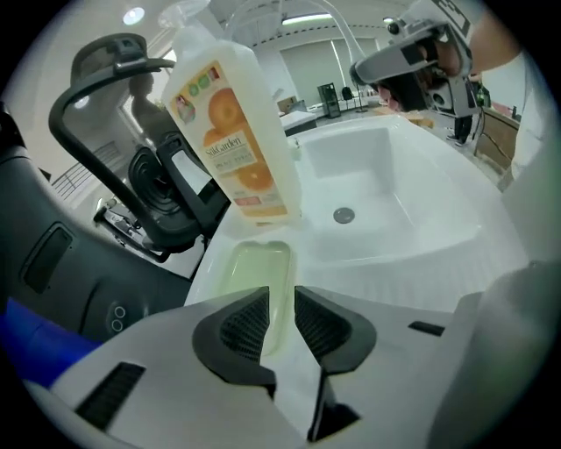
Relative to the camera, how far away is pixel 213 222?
1.631 ft

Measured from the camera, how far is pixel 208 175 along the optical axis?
1.586 feet

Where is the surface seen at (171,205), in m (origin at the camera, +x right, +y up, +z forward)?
(-0.414, 0.068, 0.414)

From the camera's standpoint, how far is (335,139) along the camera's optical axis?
1.184 ft

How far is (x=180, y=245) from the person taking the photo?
44.7 cm

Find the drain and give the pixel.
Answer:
(344, 214)

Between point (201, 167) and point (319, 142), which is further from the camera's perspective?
point (201, 167)

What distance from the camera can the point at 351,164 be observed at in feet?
1.288

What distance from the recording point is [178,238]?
43.3cm

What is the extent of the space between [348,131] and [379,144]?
0.338 ft

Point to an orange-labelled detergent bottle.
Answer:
[232, 131]

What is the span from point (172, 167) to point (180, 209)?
0.158m

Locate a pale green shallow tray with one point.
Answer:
[253,281]

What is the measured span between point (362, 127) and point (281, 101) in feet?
15.931

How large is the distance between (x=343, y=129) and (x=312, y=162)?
0.148 metres

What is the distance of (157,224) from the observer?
381 millimetres

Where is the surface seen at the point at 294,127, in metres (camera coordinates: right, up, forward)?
(0.096, 0.666, 0.796)

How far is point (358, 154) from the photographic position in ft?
1.202
